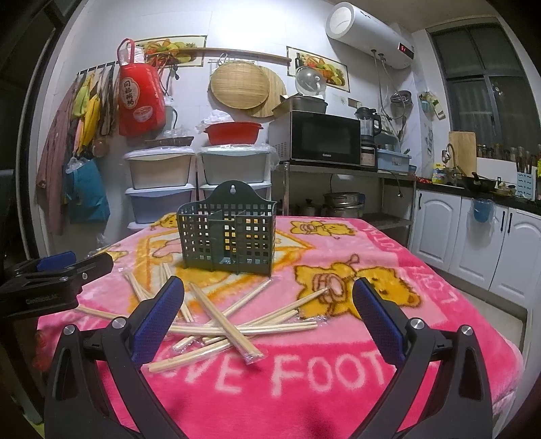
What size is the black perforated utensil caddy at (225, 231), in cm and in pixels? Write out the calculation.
Real size ~ 17.4 cm
Edge pixels: (222, 270), (229, 180)
Size in pixels = sqrt((229 - 222)**2 + (270 - 180)**2) = 90 px
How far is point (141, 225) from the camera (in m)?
0.832
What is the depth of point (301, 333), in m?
0.215
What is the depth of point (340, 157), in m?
0.997
